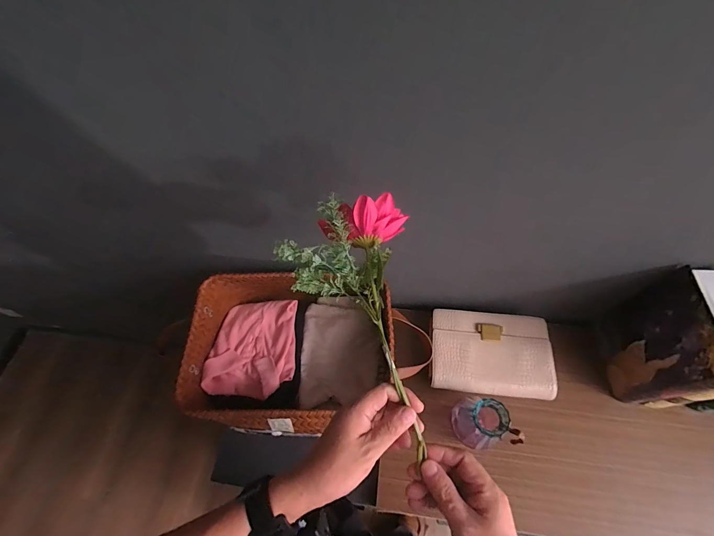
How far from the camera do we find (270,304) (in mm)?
765

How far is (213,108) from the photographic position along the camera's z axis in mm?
461

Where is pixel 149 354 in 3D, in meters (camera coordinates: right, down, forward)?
(-0.852, 0.353, 1.352)

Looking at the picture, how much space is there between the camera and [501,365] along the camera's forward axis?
0.66 meters

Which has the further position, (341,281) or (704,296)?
(704,296)

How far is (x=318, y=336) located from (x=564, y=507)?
22.27 inches

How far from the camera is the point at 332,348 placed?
73.3cm

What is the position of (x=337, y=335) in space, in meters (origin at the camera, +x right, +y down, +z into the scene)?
(-0.043, 0.152, 0.744)

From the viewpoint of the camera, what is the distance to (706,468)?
632 mm

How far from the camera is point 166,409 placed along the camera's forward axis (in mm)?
1299

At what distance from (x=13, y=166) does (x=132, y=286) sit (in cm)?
96.1

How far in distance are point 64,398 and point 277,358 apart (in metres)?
1.18

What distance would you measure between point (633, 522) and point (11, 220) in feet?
4.10

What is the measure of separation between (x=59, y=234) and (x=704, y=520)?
4.648ft

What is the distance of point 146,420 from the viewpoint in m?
1.30

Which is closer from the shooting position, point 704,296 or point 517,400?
point 704,296

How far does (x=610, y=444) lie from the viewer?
0.65 metres

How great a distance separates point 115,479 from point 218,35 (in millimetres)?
1563

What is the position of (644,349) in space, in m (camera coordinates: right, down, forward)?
(0.527, 0.149, 0.604)

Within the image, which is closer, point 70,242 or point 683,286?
point 683,286

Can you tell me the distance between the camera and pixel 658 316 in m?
0.58

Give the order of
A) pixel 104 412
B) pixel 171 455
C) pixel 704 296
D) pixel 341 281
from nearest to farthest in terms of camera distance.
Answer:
pixel 341 281 < pixel 704 296 < pixel 171 455 < pixel 104 412

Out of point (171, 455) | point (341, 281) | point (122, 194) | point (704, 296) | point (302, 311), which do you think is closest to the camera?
point (341, 281)
